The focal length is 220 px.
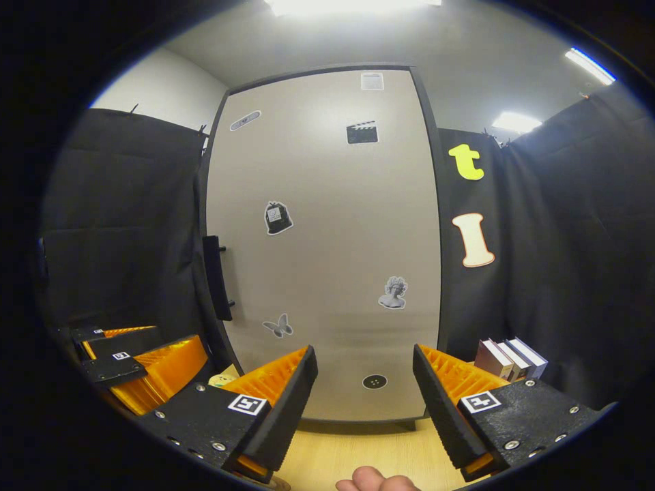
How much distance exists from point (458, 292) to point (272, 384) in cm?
98.6

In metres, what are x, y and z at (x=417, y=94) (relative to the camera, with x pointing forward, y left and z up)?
(0.232, -0.120, 0.261)

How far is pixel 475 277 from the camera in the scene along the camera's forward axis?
0.833m

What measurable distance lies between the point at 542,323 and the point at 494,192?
31.32 inches

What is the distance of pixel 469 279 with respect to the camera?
0.840 meters

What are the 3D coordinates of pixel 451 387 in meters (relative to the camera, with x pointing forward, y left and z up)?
(0.074, -0.058, -0.082)

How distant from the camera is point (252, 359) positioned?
328 millimetres

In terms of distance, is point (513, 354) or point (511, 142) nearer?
point (513, 354)

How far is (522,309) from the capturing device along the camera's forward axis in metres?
0.662

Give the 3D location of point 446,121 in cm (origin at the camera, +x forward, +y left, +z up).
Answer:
(101.2, -70.1, 90.8)

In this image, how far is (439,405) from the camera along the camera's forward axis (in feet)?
0.211

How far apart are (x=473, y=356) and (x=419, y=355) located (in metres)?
1.081

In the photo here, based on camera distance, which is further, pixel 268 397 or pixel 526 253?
pixel 526 253

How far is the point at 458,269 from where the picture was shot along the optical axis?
862 mm

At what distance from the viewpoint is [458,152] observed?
3.133 feet

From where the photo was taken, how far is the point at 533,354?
9.83 inches

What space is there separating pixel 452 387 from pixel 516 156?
4.395 ft

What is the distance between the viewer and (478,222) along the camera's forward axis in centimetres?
87.0

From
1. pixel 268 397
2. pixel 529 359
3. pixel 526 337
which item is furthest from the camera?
pixel 526 337

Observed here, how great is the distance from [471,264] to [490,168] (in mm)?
646

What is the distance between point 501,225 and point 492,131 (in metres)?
0.797

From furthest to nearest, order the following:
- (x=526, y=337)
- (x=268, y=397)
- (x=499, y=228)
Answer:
(x=499, y=228), (x=526, y=337), (x=268, y=397)

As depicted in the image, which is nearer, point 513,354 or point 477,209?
point 513,354
